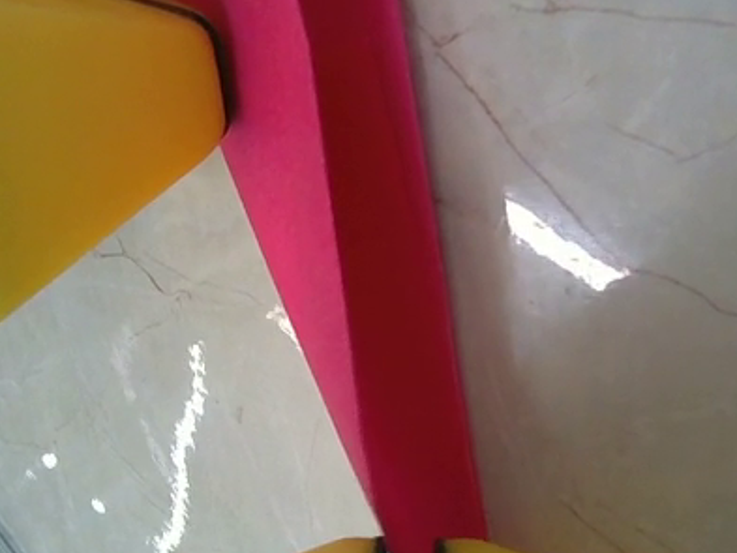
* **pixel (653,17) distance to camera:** 6.4 cm
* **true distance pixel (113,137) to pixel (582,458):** 6.2 cm
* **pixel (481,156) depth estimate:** 8.0 cm
